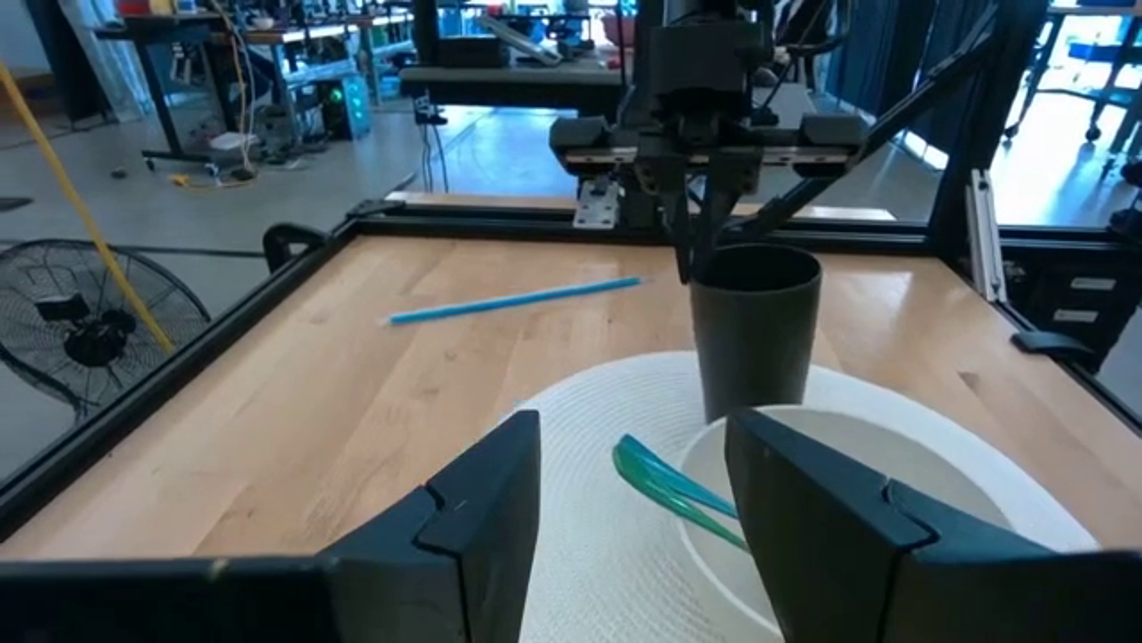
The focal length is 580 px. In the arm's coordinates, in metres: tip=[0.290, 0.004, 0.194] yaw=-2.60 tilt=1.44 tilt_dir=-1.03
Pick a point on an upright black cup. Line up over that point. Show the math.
Upright black cup: at (755, 331)
Where the gripper would land: below the picture
Offset right in the picture ~ 0.094 m
Offset up in the picture ~ 0.207 m
Picture right, in the arm's axes = (cos(yaw), sin(yaw)) = (cos(-2.60), sin(-2.60)) = (-0.857, -0.516)
Picture up, in the arm's axes = (-sin(yaw), cos(yaw)) = (0.516, -0.857)
Move = offset right * picture right + offset up * picture up = 0.094 * (-0.857, -0.516) + 0.207 * (0.516, -0.857) = (0.026, -0.226) m
New position = tip + move = (0.290, 0.004) + (0.026, -0.226) = (0.316, -0.222) m
Length of the move = sqrt(0.026**2 + (-0.226)**2) = 0.227 m
Lined up already (within 0.02 m)? 0.227 >= 0.02, so no
